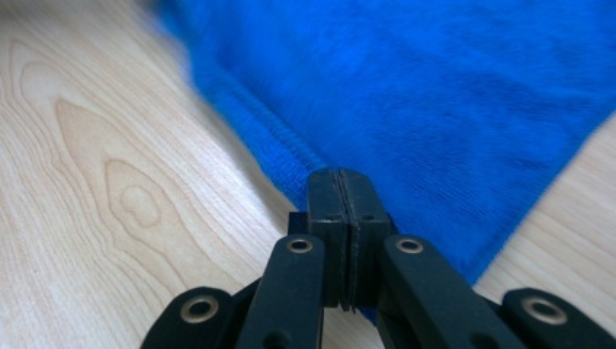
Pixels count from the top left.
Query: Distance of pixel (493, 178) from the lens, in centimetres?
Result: It's about 14.2 cm away.
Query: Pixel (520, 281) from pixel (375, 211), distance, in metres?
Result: Somewhere around 0.083 m.
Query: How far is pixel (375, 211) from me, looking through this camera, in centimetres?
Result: Its depth is about 8.1 cm.
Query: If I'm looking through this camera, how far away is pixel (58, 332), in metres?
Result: I'd say 0.114 m.
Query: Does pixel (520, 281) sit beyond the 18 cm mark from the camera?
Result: No.
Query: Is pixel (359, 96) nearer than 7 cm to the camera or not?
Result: No.
